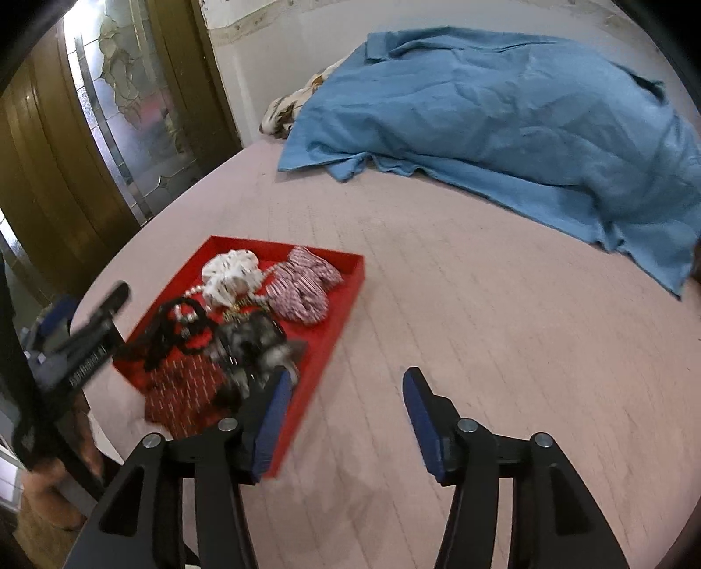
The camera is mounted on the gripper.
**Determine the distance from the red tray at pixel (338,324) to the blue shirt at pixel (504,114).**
Approximately 43.9 cm

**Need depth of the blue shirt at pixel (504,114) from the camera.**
Approximately 31.0 cm

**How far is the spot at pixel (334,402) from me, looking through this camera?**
Approximately 22.3 cm

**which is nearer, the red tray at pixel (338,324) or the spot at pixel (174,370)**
The spot at pixel (174,370)

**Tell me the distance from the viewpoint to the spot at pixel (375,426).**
Approximately 20.5 cm

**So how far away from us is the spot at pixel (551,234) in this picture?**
Approximately 32.4 cm

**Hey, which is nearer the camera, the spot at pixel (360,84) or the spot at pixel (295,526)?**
The spot at pixel (295,526)

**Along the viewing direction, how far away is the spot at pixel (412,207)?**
Approximately 39.6 cm

